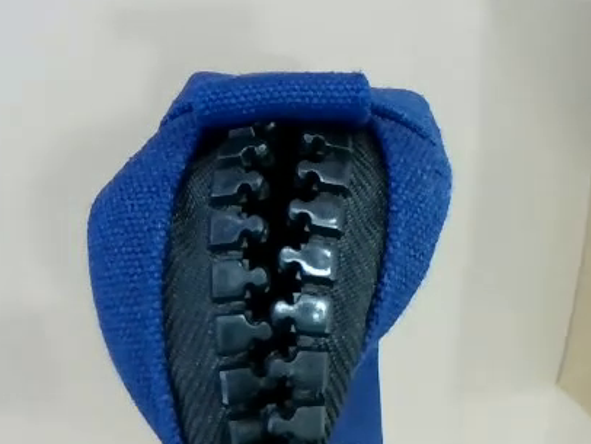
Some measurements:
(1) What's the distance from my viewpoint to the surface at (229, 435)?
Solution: 76 mm.
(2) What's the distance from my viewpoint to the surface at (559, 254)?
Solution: 355 mm.
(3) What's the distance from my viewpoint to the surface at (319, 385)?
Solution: 77 mm.
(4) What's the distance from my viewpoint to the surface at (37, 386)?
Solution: 317 mm.
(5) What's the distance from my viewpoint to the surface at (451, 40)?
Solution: 310 mm.
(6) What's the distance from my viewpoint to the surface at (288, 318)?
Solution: 78 mm.
